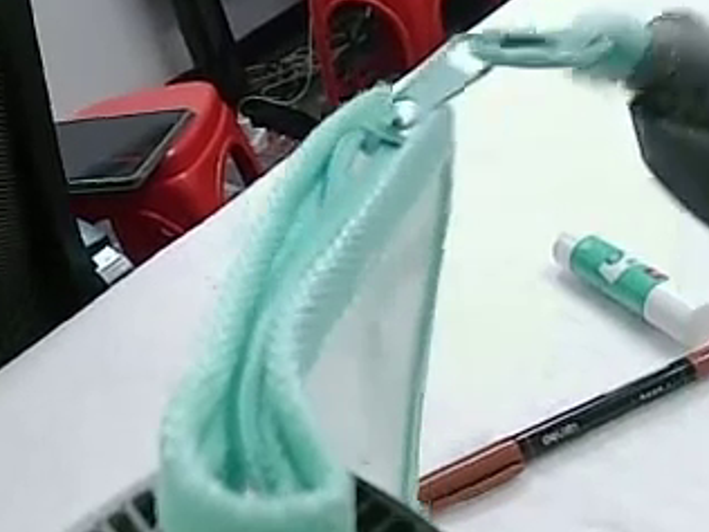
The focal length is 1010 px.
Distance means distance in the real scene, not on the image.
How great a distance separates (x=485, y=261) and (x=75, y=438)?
0.713 ft

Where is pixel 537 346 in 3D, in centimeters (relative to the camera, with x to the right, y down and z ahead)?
(7.8, 3.5, 43.9)

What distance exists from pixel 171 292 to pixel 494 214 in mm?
179

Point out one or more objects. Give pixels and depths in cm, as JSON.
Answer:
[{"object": "green-and-white glue stick", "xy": [633, 288], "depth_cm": 43.5}, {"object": "brown pen", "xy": [591, 420], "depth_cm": 38.6}]

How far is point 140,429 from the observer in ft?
1.53

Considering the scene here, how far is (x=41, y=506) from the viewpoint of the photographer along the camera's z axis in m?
0.45

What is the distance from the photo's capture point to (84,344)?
0.54 meters

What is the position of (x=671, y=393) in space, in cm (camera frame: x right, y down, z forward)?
(11.8, 4.8, 38.8)

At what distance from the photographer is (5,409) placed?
51.8 cm

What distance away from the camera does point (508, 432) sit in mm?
407

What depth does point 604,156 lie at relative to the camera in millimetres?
542

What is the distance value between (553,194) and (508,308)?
0.09m

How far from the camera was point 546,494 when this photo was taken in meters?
0.37

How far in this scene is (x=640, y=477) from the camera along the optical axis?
0.36m
